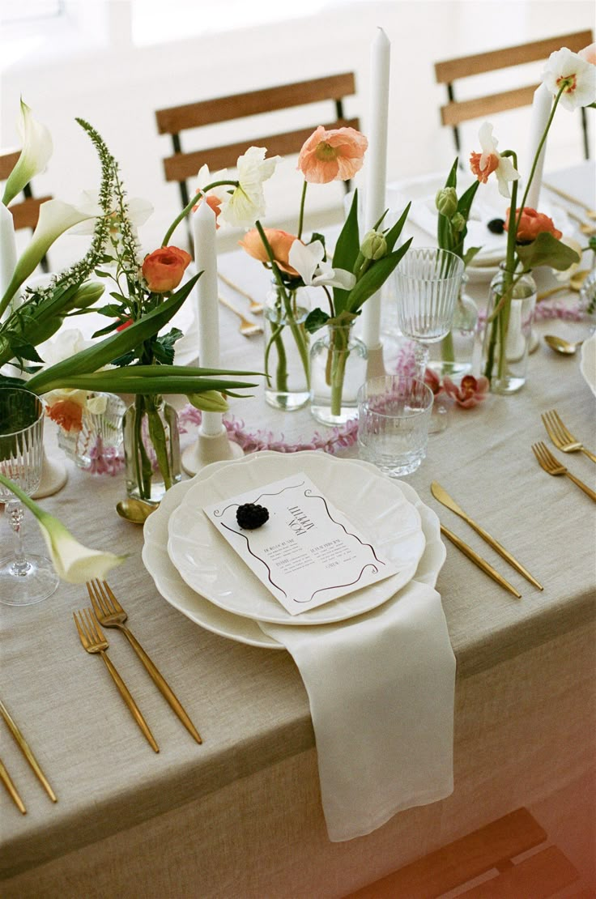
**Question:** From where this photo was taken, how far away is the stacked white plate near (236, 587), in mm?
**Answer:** 1323 mm

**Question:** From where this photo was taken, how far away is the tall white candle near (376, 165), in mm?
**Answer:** 1529 mm

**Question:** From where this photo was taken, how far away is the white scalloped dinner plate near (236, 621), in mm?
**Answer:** 1305 mm

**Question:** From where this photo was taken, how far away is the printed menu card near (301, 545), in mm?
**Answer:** 1367 mm

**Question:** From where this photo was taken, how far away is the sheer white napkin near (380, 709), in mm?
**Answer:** 1274 mm

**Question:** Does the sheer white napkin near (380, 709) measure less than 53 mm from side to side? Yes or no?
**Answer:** No

